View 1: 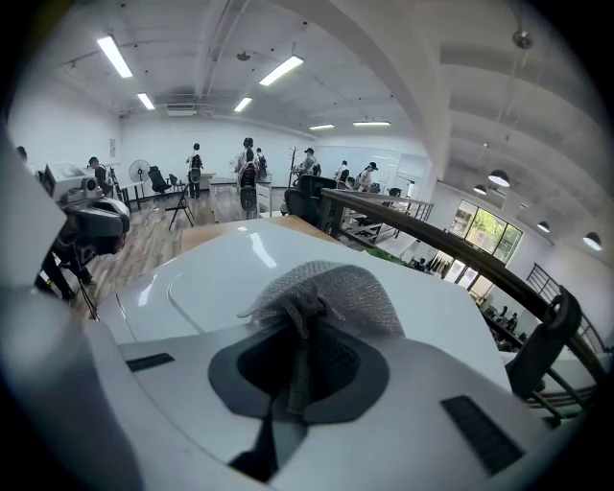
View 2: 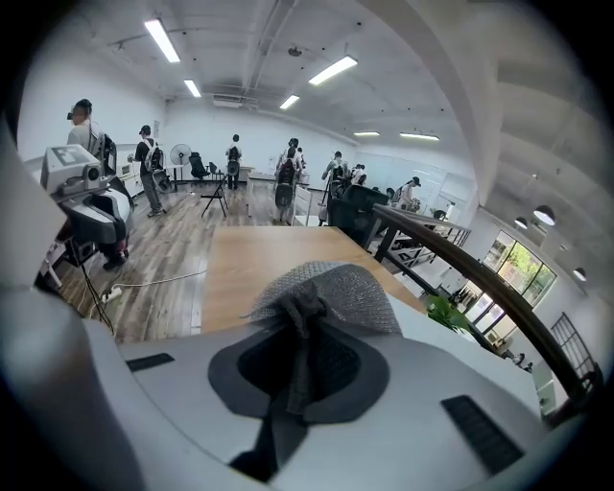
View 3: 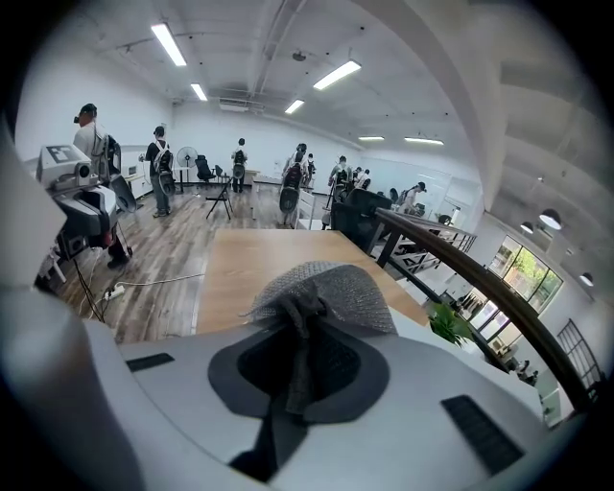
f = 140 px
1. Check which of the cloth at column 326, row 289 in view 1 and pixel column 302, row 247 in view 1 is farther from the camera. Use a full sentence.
Between the cloth at column 326, row 289 in view 1 and pixel column 302, row 247 in view 1, the object deeper in the scene is pixel column 302, row 247 in view 1.
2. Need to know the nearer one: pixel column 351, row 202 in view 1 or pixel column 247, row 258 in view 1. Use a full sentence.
Pixel column 351, row 202 in view 1 and pixel column 247, row 258 in view 1 differ in depth, and the closer of them is pixel column 247, row 258 in view 1.
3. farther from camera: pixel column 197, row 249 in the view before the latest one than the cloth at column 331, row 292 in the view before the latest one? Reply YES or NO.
YES
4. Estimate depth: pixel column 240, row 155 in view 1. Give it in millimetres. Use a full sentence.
The camera's distance to pixel column 240, row 155 in view 1 comes out to 2173 millimeters.
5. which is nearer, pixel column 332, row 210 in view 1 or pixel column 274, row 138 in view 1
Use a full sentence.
The nearer to the camera, of pixel column 332, row 210 in view 1 and pixel column 274, row 138 in view 1, is pixel column 332, row 210 in view 1.
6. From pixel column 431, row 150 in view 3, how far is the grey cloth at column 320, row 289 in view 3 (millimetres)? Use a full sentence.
A straight line from pixel column 431, row 150 in view 3 to the grey cloth at column 320, row 289 in view 3 would be 5804 millimeters long.
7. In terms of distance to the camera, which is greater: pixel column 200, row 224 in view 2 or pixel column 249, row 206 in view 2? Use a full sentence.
Between pixel column 200, row 224 in view 2 and pixel column 249, row 206 in view 2, the object deeper in the scene is pixel column 249, row 206 in view 2.
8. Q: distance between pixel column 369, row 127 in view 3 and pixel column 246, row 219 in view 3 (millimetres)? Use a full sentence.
The 3D distance between pixel column 369, row 127 in view 3 and pixel column 246, row 219 in view 3 comes to 5544 millimeters.
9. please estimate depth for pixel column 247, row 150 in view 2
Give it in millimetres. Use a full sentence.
From the lens, pixel column 247, row 150 in view 2 is about 4336 millimeters away.
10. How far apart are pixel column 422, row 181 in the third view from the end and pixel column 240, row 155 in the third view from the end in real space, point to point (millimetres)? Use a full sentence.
In the real scene, pixel column 422, row 181 in the third view from the end and pixel column 240, row 155 in the third view from the end are separated by 5060 millimeters, point to point.
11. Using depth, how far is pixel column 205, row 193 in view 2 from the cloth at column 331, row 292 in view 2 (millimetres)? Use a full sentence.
A straight line from pixel column 205, row 193 in view 2 to the cloth at column 331, row 292 in view 2 would be 4689 millimeters long.
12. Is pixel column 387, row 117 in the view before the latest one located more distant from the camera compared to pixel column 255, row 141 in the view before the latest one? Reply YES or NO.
NO
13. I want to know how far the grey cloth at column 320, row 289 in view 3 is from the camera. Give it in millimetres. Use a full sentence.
The grey cloth at column 320, row 289 in view 3 sits 94 millimeters from the camera.
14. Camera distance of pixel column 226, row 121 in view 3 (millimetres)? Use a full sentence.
The camera is separated from pixel column 226, row 121 in view 3 by 3597 millimeters.
